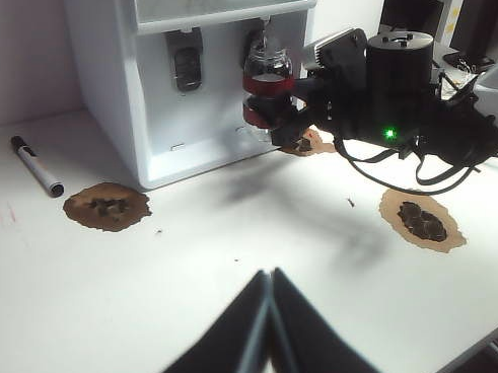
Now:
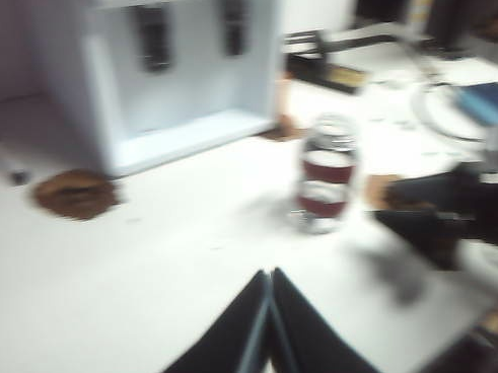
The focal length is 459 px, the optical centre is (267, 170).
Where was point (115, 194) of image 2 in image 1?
[143, 206]
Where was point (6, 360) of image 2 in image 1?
[39, 362]
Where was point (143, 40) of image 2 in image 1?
[172, 62]
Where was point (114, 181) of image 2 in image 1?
[143, 194]
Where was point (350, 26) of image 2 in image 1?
hidden
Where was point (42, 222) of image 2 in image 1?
[76, 232]
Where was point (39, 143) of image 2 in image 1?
[76, 156]
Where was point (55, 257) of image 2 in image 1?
[87, 266]
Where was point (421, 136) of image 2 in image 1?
hidden
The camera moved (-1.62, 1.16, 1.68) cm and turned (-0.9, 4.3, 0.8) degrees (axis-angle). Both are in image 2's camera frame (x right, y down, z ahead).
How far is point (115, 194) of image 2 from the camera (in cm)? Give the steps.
Match in image 1: (143, 206)
Lens distortion: small
Without the rotation = (143, 206) rotated by (0.9, -4.3, -0.8) degrees = (106, 202)
Disparity in x = 106 - 115 = -9 px, too small to triangulate
Estimated depth ≈ 56.7 cm
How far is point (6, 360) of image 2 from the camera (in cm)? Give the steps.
Match in image 1: (39, 362)
Lens distortion: small
Without the rotation = (39, 362) rotated by (0.9, -4.3, -0.8) degrees = (-1, 365)
Disparity in x = -1 - 6 = -7 px, too small to triangulate
Estimated depth ≈ 39.8 cm
